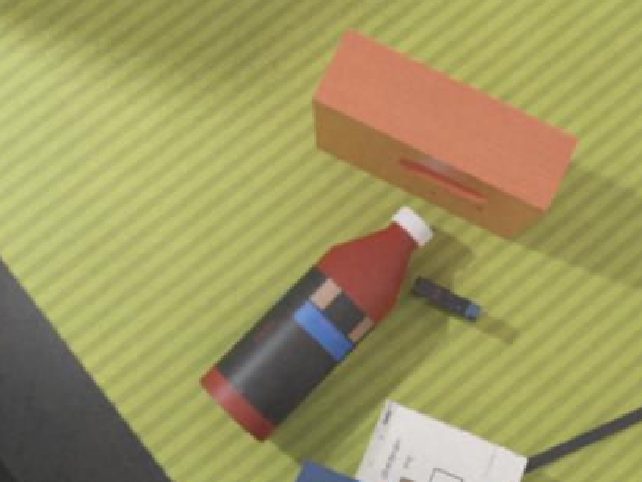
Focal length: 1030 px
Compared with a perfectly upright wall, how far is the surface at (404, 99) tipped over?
90°
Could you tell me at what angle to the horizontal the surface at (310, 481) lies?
15°
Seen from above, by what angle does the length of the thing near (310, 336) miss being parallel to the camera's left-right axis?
45°
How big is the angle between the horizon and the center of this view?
83°
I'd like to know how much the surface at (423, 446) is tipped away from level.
0°
